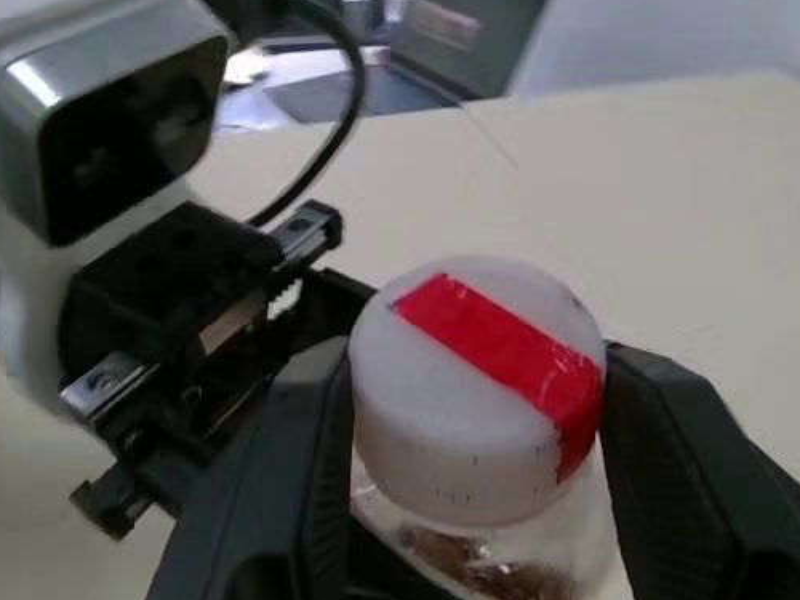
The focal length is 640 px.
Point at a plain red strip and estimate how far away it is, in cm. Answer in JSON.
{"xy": [552, 375], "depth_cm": 8.8}
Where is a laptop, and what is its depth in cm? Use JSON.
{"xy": [464, 31], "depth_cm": 92.6}
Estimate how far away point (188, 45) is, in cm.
10.4
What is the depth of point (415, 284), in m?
0.105
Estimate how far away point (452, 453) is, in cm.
8.4
